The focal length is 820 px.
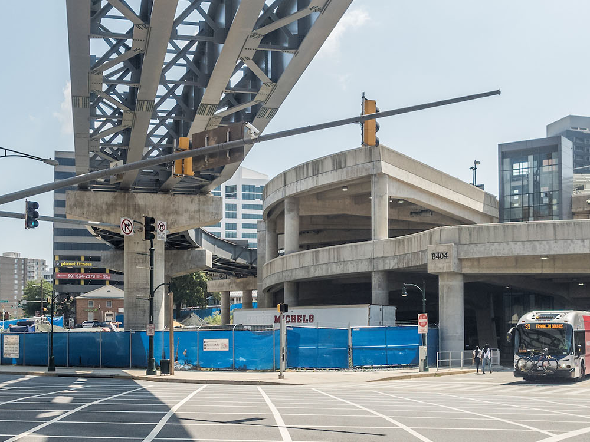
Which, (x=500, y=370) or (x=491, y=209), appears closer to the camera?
(x=500, y=370)

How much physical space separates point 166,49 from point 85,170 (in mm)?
18132

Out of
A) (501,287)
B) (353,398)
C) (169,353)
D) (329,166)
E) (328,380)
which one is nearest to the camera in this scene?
(353,398)

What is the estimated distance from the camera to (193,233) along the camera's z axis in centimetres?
6269

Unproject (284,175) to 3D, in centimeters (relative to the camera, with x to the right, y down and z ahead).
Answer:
(-83, -346, 6316)

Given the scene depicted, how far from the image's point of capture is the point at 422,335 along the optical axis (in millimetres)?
41243

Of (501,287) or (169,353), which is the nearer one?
(169,353)

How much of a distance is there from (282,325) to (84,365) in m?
14.2

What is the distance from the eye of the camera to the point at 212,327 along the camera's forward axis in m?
45.5

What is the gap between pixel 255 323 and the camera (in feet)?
172

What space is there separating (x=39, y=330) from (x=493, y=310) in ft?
130

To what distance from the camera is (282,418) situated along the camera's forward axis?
56.4 feet

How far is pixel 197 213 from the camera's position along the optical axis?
48608mm

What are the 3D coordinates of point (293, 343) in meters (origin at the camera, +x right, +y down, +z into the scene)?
(-0.07, 6.07, 40.70)

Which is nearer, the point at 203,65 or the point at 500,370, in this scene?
the point at 203,65

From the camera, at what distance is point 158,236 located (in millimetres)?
40660

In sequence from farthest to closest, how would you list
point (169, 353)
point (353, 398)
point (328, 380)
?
point (169, 353)
point (328, 380)
point (353, 398)

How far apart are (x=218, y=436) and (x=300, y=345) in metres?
26.8

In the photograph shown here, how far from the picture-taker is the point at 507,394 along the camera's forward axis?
90.1 feet

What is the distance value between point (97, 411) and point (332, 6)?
36.0ft

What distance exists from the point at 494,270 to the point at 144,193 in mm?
21004

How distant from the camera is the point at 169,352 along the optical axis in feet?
132

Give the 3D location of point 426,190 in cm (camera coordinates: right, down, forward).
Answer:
(964, -226, 6002)
